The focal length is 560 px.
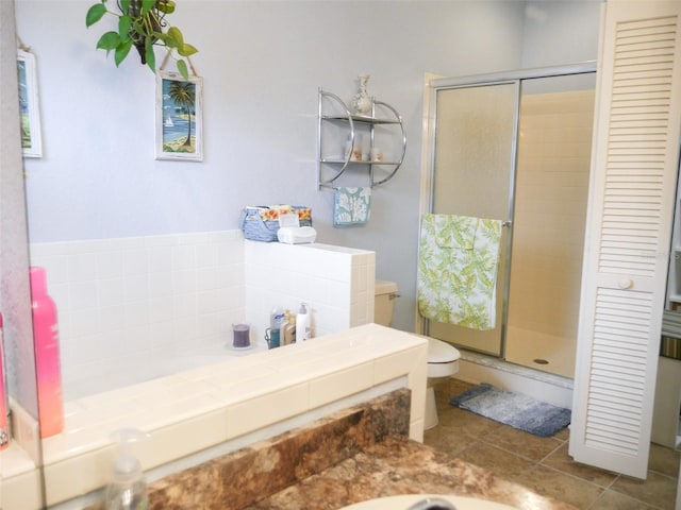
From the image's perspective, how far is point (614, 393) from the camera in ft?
7.95

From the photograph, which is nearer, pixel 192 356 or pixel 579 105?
pixel 192 356

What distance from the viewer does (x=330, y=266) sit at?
2.29 metres

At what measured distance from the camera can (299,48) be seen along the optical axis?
2865mm

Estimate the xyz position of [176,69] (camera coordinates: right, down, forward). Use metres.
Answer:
(-0.70, -0.79, 2.41)

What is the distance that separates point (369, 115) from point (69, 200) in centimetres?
170

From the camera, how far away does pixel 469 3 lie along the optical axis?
3.76 meters

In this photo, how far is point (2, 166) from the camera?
0.53 meters

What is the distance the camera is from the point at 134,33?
2125 millimetres

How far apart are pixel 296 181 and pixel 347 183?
1.26 feet

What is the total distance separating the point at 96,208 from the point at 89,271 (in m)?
0.25

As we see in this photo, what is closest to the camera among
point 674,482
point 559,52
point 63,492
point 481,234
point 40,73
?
point 63,492

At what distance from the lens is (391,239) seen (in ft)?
11.5

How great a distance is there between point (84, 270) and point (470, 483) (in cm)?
181

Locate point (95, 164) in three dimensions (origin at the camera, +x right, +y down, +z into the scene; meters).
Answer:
(-0.96, -0.36, 2.21)

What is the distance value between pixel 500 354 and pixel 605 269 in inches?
50.2

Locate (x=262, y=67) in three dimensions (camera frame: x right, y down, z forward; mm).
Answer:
(-378, -907, 2719)

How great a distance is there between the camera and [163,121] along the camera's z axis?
2.39 metres

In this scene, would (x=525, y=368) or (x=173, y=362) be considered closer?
(x=173, y=362)

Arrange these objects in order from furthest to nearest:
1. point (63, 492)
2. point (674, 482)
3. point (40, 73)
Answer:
1. point (674, 482)
2. point (40, 73)
3. point (63, 492)

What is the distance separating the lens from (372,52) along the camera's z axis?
3.23m

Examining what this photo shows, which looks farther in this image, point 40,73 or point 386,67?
point 386,67

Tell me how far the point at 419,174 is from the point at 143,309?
1966mm
